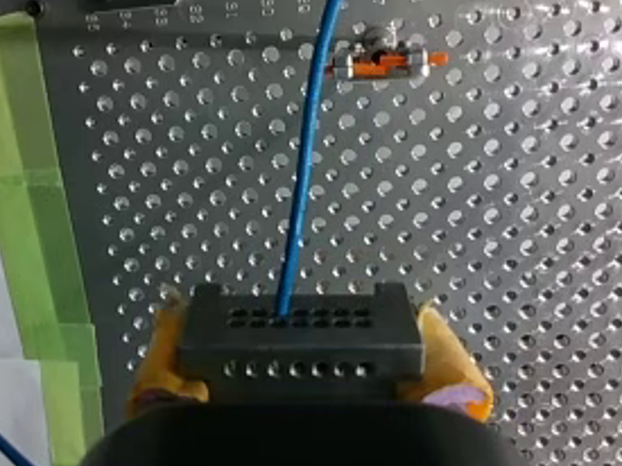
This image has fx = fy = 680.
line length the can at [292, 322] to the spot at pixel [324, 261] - not found
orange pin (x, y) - [385, 62]
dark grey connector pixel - [299, 322]
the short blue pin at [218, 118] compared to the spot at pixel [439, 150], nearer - not in this picture
